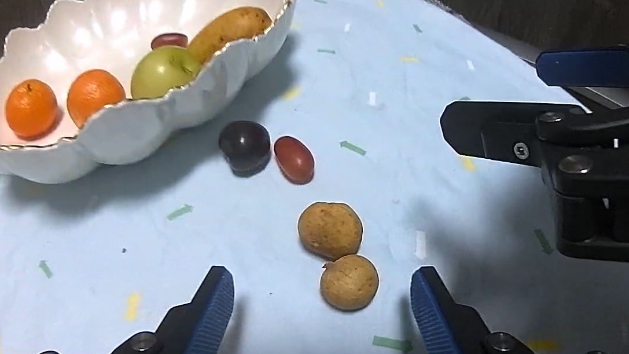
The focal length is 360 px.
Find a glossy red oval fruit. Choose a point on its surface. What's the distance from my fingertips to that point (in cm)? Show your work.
Where the fingertips would meet: at (321, 273), depth ~ 13.1 cm
Glossy red oval fruit: at (294, 159), depth ~ 18.1 cm
Ahead = object depth - fingertip depth = 18.1 - 13.1 = 5.0 cm
Right of the fingertips ~ -1.4 cm
Down from the fingertips ~ -4.6 cm
Total distance = sqrt(ahead**2 + right**2 + down**2) = sqrt(5.0**2 + (-1.4)**2 + (-4.6)**2) = 6.9 cm
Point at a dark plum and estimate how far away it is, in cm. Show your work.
Pixel: (243, 147)
Opposite edges: (234, 122), (259, 172)
Size in pixels = sqrt((259 - 234)**2 + (172 - 122)**2) = 56 px
True size ~ 3.0 cm
Distance from the camera = focal length * true size / size in pixels = 360 * 3.0 / 56 = 19.3 cm
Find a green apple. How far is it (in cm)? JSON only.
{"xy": [165, 70], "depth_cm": 18.2}
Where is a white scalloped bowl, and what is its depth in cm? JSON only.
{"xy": [118, 112], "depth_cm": 12.9}
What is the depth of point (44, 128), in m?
0.20
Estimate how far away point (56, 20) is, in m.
0.25
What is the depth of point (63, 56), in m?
0.26
